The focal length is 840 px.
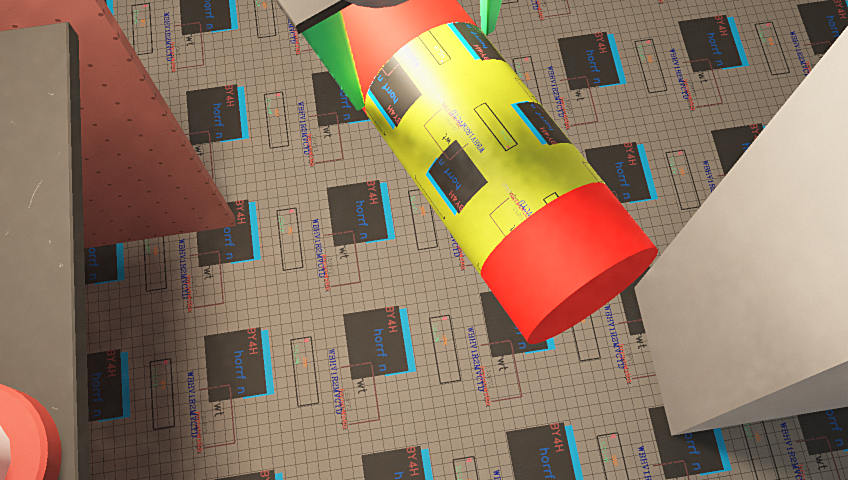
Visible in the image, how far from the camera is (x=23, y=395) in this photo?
27.21 inches

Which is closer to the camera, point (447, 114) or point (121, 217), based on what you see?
point (447, 114)

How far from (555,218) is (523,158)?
0.033m

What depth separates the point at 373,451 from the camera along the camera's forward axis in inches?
56.42

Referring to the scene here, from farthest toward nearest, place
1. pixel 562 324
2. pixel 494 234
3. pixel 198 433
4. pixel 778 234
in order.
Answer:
pixel 198 433, pixel 778 234, pixel 562 324, pixel 494 234

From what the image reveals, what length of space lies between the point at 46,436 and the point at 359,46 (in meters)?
0.446

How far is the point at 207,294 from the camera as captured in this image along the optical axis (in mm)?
1527

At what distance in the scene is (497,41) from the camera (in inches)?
66.91

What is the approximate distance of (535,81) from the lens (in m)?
1.669

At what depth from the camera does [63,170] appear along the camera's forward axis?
0.790 metres

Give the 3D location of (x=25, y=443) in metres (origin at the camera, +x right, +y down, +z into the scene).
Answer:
(-0.317, 0.162, 0.672)

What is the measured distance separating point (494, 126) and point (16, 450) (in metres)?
0.500

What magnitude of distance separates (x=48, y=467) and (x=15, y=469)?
2.4 centimetres

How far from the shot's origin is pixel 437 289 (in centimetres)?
152.8

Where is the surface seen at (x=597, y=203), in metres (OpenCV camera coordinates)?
(0.080, -0.017, 0.387)

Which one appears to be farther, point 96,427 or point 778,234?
point 96,427

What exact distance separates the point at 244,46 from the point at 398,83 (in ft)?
4.469

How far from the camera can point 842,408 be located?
4.763 feet

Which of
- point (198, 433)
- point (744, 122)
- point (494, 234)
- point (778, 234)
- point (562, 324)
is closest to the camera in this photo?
point (494, 234)

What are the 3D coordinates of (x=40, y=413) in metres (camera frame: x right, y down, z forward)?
(-0.313, 0.142, 0.689)

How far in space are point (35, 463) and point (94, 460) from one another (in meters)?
0.828

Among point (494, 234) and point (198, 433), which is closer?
point (494, 234)

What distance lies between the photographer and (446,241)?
155.8cm
